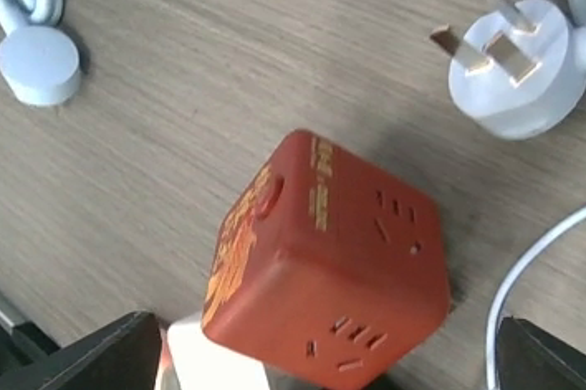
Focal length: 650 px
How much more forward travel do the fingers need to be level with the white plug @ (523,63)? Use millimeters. 64 mm
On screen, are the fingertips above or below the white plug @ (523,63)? Below
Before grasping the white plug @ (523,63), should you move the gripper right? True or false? True
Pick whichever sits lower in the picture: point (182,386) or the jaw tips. Point (182,386)
